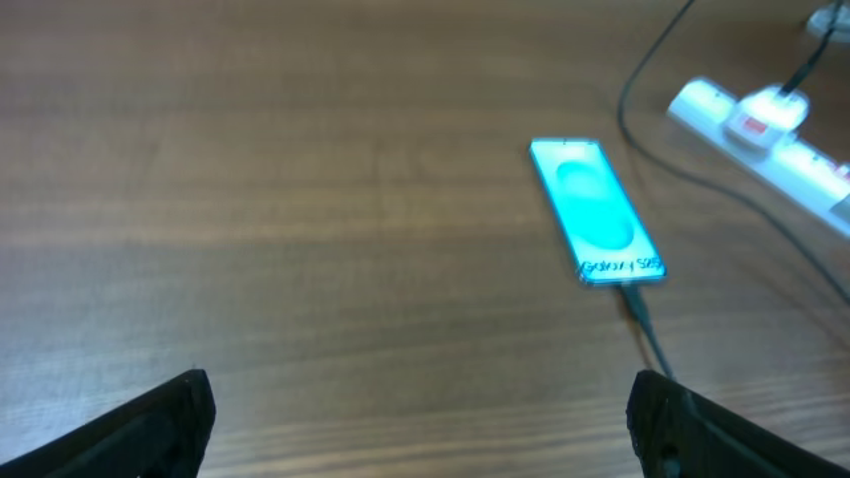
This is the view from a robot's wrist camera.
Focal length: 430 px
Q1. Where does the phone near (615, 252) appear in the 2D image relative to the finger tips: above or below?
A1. above

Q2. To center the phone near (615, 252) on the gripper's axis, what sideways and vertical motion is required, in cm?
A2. right 14.0 cm and down 7.6 cm

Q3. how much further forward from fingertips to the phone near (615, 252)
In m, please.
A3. approximately 0.210 m

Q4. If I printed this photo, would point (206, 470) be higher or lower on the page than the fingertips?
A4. lower

